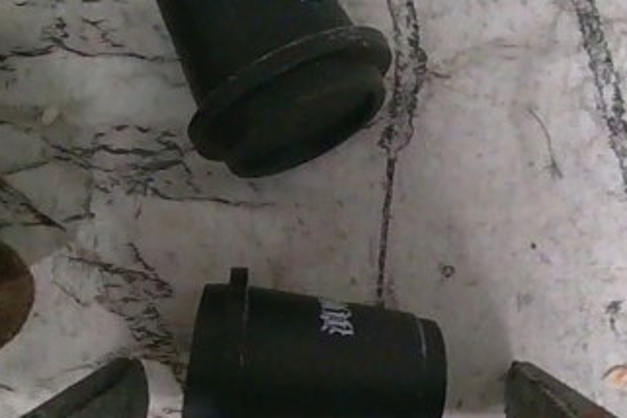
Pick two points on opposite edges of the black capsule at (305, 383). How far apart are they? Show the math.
True size ~ 4.3 cm
Endpoints: (190, 364), (444, 407)
Size in the image = sqrt((444 - 190)**2 + (407 - 364)**2) = 258 px
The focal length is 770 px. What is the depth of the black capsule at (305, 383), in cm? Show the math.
Depth = focal length * true size / size in the image = 770 * 4.3 / 258 = 12.8 cm
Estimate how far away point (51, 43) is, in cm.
15.0
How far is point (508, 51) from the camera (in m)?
0.143
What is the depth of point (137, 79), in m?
0.149
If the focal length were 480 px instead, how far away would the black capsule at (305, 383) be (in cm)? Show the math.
Depth = focal length * true size / size in the image = 480 * 4.3 / 258 = 8.0 cm
